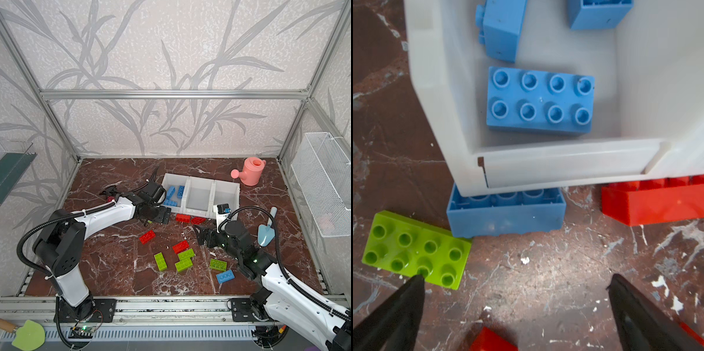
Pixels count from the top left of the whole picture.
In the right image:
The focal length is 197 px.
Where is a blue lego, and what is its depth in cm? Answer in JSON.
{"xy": [505, 212], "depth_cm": 10.8}
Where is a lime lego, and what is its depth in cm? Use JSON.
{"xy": [416, 249], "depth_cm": 12.9}
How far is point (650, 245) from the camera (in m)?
0.151
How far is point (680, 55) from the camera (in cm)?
9.1
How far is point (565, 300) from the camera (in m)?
0.148
